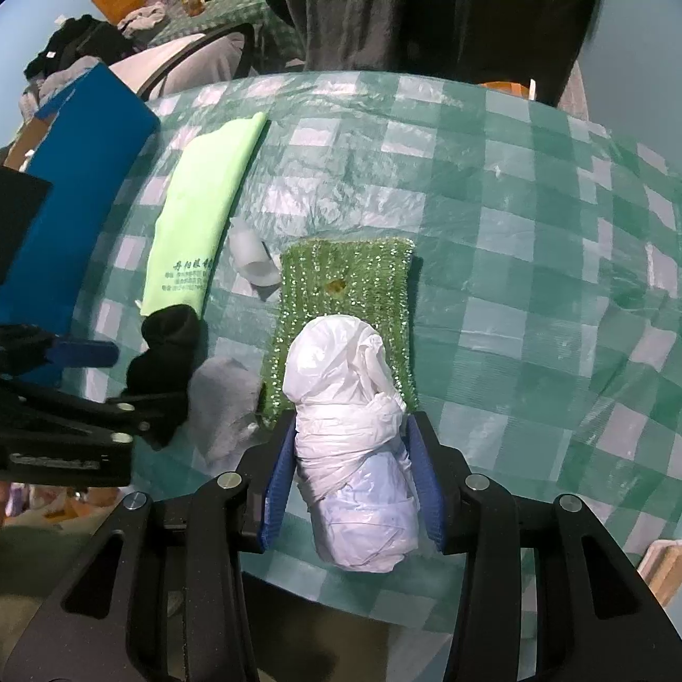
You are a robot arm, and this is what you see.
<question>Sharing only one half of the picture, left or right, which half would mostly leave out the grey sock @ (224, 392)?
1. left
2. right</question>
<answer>2</answer>
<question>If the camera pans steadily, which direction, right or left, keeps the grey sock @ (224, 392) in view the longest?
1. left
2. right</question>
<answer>1</answer>
